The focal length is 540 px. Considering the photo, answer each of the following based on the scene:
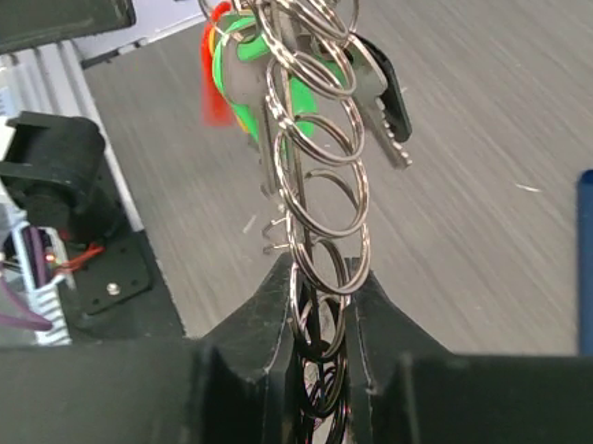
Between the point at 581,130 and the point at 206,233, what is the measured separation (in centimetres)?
42.1

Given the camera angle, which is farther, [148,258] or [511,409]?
[148,258]

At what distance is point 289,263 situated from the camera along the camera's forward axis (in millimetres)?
134

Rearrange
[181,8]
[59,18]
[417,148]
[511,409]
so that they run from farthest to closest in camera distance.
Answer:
[181,8]
[417,148]
[59,18]
[511,409]

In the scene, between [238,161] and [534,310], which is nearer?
[534,310]

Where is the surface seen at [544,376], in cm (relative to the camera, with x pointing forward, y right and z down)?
(3.3, 1.5, 1.0)

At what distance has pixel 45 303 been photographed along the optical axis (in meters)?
0.546

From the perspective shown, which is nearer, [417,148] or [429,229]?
[429,229]

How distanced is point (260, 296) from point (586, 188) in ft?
1.711

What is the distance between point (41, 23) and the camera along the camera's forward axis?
19.8 centimetres

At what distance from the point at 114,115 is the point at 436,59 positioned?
1.293 feet

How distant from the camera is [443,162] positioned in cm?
56.6

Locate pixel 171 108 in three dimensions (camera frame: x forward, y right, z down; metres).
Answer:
(0.648, -0.148, -0.135)

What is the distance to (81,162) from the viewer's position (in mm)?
468

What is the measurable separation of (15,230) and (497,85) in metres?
0.559

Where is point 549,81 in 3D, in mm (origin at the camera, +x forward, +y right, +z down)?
(600, 297, -164)

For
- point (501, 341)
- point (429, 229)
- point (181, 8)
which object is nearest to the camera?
point (501, 341)

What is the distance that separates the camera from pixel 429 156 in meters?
0.571

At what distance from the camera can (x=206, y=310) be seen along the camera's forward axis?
52.2 cm

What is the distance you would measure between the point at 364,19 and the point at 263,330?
66.1cm

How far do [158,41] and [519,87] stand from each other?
45.9cm

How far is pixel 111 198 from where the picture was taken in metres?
0.566

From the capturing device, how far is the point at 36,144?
464 millimetres
